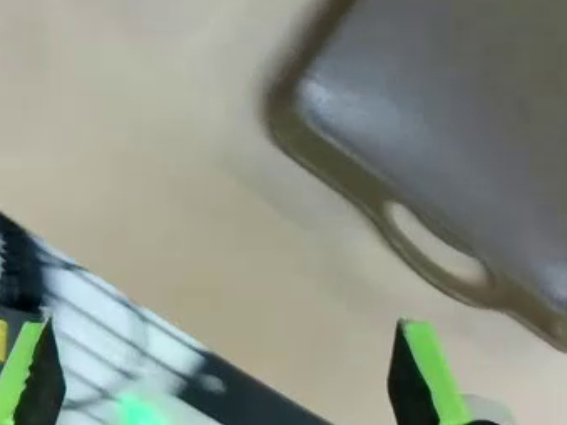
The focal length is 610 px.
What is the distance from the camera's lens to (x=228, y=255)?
0.374m

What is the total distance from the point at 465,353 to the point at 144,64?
0.284m

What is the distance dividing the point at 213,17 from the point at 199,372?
330mm

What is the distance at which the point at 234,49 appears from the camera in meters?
0.347

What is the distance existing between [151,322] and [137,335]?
0.019 metres

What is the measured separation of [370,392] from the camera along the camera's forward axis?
0.402 meters

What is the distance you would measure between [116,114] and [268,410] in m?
0.330

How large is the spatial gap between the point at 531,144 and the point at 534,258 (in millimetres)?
77

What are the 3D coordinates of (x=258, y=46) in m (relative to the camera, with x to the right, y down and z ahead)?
(-0.014, -0.098, 0.347)

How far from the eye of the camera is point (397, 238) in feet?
1.148

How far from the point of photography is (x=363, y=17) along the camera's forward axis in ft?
1.137

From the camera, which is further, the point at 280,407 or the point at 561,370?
the point at 280,407

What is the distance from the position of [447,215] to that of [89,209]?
0.224 m

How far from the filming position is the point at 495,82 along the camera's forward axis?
1.189ft

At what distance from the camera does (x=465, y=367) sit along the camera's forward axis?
1.325ft

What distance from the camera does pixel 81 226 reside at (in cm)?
36.2

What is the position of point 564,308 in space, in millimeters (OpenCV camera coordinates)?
(200, 70, 399)

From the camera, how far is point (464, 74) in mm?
360

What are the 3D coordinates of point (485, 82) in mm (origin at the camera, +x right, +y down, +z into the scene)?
(128, -79, 362)

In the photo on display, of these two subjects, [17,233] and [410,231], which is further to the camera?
[17,233]

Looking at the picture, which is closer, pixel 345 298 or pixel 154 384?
pixel 345 298
